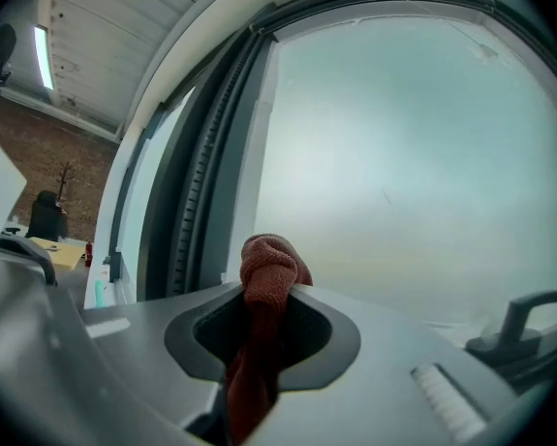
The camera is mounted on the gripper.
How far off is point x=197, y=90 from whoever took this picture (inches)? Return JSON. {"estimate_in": 8.2}
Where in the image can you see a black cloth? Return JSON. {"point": null}
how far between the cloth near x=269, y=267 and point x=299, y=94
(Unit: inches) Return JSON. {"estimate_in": 11.9}
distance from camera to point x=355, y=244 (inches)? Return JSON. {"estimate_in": 5.9}
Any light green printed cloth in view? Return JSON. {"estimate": false}
